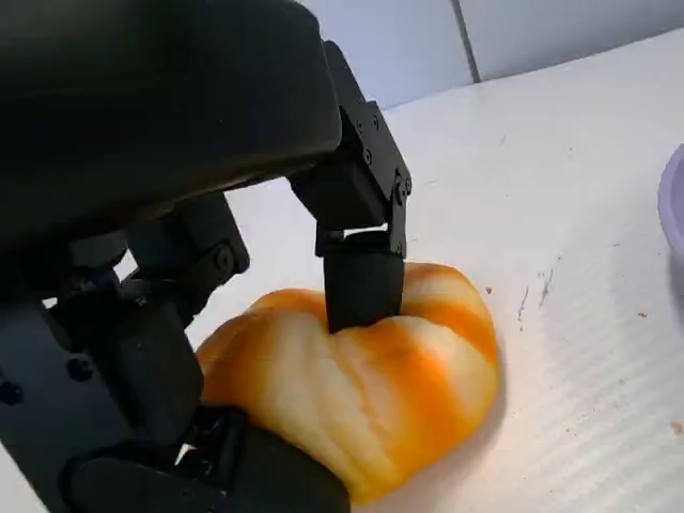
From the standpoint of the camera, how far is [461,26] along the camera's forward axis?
0.403 meters

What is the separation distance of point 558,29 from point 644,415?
369 millimetres

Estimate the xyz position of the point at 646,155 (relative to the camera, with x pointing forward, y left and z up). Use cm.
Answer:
(20.7, -14.8, 5.1)

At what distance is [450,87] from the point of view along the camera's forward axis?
1.487ft

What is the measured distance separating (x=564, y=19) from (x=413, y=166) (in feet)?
0.647

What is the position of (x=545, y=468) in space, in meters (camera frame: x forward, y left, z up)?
(0.108, -0.051, -0.055)

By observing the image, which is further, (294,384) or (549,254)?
(549,254)

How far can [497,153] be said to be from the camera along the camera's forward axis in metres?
0.279

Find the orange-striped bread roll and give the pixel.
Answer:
[373,375]

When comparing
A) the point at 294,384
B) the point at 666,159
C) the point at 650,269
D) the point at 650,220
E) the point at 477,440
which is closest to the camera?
the point at 294,384

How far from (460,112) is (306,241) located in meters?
0.196

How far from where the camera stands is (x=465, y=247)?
0.207 metres

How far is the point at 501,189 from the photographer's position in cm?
23.9

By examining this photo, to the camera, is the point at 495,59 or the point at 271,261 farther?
the point at 495,59

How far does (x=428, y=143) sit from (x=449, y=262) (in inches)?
6.83

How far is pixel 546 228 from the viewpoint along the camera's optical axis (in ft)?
0.633

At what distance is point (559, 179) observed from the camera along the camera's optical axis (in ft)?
0.727

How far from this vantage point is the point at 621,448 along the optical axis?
10.4 cm
